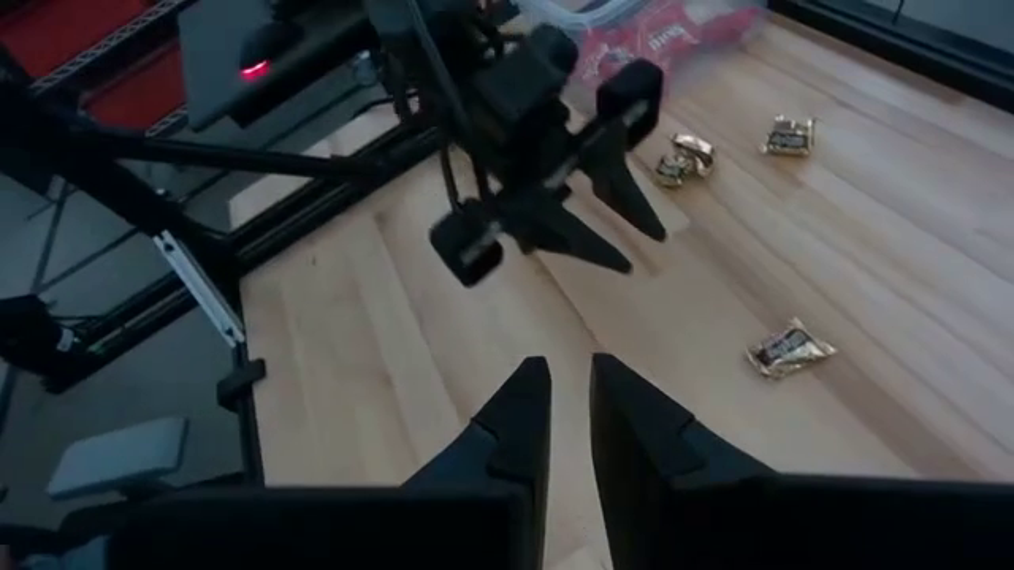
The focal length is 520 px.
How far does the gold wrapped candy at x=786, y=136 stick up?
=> 2.0 centimeters
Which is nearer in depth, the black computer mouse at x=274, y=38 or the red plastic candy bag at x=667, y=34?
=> The red plastic candy bag
